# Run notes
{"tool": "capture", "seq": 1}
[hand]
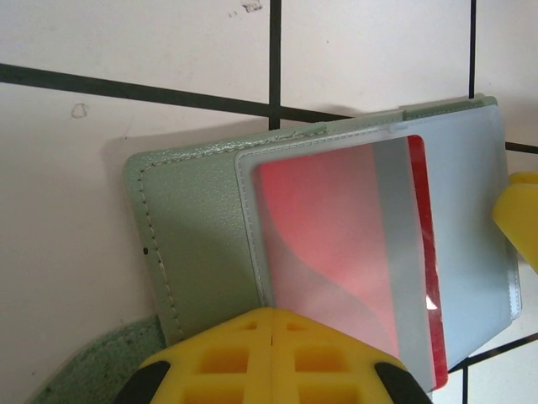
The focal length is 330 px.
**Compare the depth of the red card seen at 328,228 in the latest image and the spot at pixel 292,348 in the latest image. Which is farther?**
the red card seen at 328,228 in the latest image

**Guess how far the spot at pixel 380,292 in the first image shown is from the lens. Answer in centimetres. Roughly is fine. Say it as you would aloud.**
eleven centimetres

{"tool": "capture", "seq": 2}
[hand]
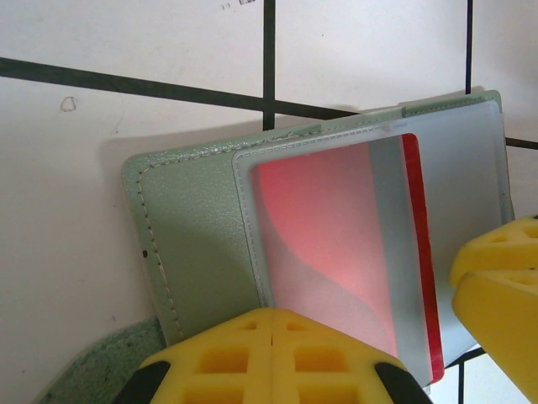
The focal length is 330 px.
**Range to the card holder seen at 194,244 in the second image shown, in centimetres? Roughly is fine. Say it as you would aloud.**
eight centimetres

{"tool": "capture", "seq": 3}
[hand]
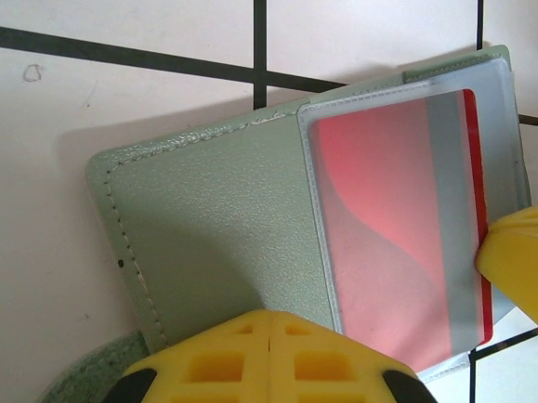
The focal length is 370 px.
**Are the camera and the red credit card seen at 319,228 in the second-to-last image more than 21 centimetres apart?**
no

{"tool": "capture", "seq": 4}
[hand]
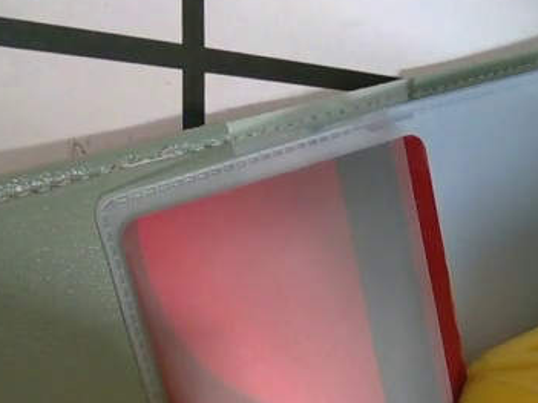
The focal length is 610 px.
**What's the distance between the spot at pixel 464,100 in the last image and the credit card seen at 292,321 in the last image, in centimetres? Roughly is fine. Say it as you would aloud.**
six centimetres

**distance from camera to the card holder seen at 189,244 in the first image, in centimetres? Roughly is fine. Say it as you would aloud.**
eight centimetres

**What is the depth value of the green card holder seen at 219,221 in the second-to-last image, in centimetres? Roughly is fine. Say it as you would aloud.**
nine centimetres

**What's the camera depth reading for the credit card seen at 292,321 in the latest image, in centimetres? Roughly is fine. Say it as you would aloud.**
ten centimetres

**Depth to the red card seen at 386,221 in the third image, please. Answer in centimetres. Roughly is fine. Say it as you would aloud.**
eleven centimetres

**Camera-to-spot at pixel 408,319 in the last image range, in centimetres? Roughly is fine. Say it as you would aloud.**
eleven centimetres

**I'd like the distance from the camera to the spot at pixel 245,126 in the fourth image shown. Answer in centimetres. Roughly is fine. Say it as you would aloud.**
ten centimetres

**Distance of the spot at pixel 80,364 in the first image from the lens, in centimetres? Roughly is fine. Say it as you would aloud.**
eight centimetres

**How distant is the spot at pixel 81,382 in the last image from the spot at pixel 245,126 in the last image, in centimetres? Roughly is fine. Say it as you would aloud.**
five centimetres

